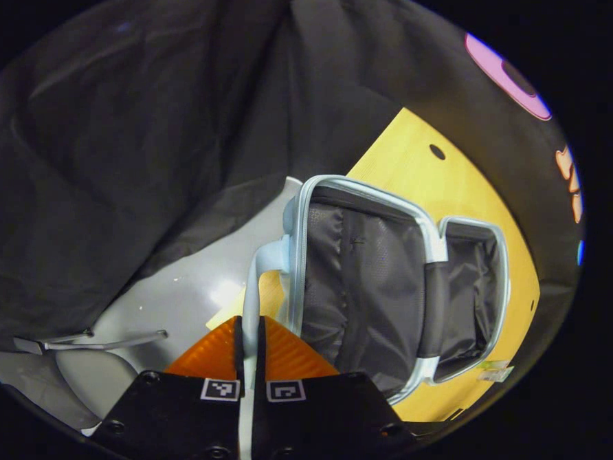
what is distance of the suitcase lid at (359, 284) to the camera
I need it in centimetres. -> It's roughly 24 cm from the lens.
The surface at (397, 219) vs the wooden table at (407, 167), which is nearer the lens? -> It looks like the surface at (397, 219) is nearer.
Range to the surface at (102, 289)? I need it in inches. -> The depth is 18 in.
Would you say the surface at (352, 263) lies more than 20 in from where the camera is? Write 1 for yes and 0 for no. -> 0
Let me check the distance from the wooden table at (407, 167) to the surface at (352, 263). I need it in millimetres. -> About 317 mm.
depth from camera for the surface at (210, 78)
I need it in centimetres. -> 34 cm from the camera.
